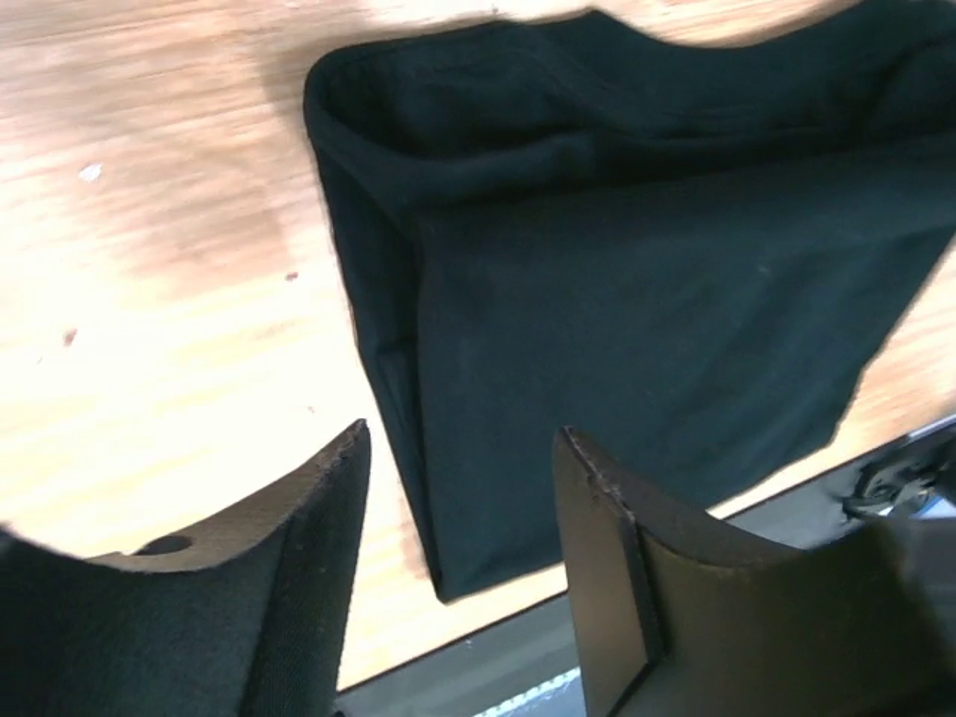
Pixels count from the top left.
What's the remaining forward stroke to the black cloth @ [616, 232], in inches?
2.9 in.

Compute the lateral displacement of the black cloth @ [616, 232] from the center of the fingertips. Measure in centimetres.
4.9 cm right.

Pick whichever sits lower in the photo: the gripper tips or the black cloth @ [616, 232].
The gripper tips.

